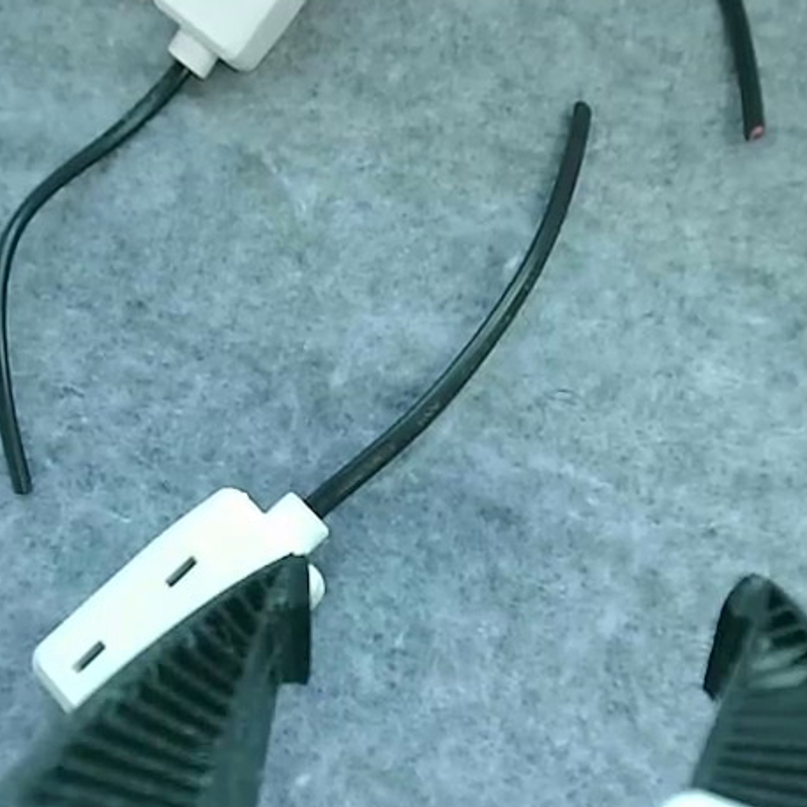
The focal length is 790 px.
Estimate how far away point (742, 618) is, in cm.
10.2
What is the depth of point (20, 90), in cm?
21.8
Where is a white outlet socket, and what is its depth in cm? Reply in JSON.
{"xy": [170, 595], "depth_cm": 14.8}
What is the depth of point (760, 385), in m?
0.18
